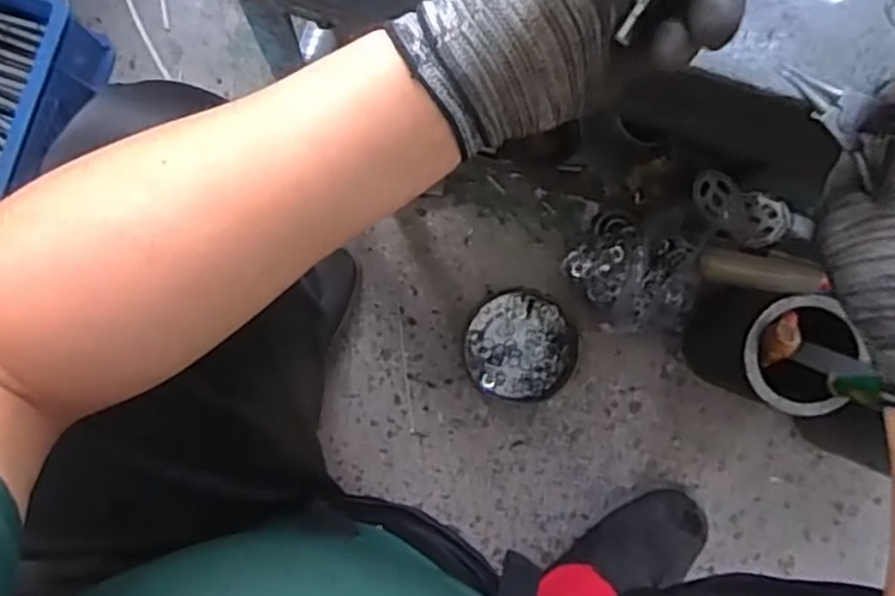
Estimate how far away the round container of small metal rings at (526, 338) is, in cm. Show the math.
Edge pixels: (462, 346), (578, 346)
True size ≈ 13.1 cm
Size in the image = 578 − 462 = 116 px
Focal length ≈ 740 px
Distance from the camera = focal length × true size ÷ size in the image = 740 × 13.1 ÷ 116 = 83.6 cm
